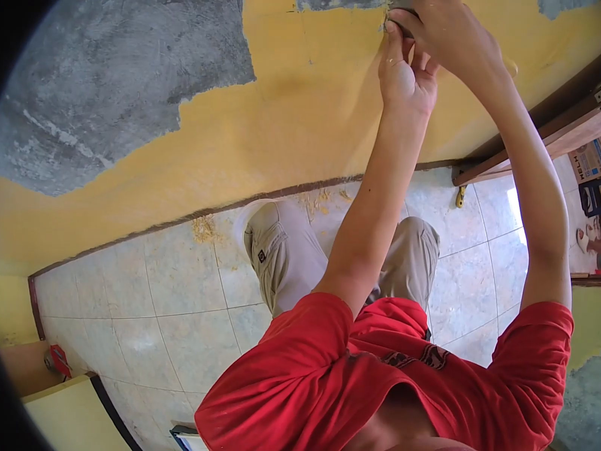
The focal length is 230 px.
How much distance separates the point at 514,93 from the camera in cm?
12.1

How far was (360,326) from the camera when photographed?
0.458 meters

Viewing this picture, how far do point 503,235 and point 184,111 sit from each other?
1325 mm

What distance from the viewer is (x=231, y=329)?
844 mm

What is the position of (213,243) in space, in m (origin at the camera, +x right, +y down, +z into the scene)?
(-0.353, 0.070, 0.890)

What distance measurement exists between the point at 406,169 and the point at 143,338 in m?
1.299

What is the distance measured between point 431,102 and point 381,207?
5.87 inches

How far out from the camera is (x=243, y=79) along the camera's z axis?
0.271 m

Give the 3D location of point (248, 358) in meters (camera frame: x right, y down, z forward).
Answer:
(-0.060, 0.141, 0.215)

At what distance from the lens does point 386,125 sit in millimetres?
242

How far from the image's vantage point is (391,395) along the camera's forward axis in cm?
17.8

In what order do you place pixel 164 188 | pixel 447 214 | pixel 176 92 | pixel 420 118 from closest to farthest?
pixel 420 118, pixel 176 92, pixel 164 188, pixel 447 214

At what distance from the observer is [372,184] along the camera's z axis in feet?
0.919

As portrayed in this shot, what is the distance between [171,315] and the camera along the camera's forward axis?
0.867m

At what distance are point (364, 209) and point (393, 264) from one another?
379 millimetres

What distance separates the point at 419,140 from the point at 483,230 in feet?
3.043

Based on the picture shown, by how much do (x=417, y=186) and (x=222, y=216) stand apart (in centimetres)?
82.2

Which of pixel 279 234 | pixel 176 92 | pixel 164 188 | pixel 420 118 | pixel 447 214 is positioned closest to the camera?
pixel 420 118

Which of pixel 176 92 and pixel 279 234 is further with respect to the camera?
pixel 279 234

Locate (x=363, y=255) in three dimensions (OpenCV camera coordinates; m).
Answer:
(0.087, 0.042, 0.315)

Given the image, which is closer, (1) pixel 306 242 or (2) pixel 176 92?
(2) pixel 176 92

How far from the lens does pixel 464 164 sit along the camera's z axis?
85.0cm
